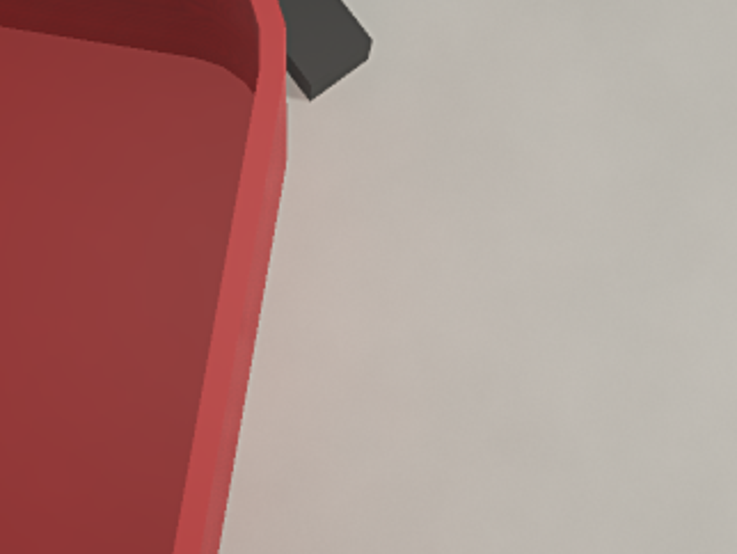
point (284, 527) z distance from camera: 27 cm
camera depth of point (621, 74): 29 cm
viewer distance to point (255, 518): 27 cm
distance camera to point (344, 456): 27 cm
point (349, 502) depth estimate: 27 cm
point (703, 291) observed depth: 28 cm
